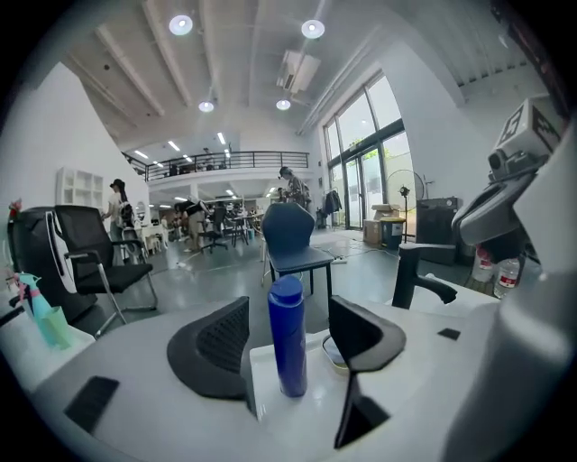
The z-distance from the camera to the spot at pixel (309, 232) is 1.19 m.
Of the spot at pixel (314, 318) and the spot at pixel (311, 119), the camera is farther from the spot at pixel (311, 119).
The Euclidean distance from the spot at pixel (309, 232) to the spot at pixel (186, 164) measures 6.57 m.
The spot at pixel (370, 253) is at a depth of 2.11 m.
The camera depth at the spot at pixel (199, 212) is 2.89 m.
Along the camera's viewing axis, the spot at pixel (186, 164) is 4.75 m out.
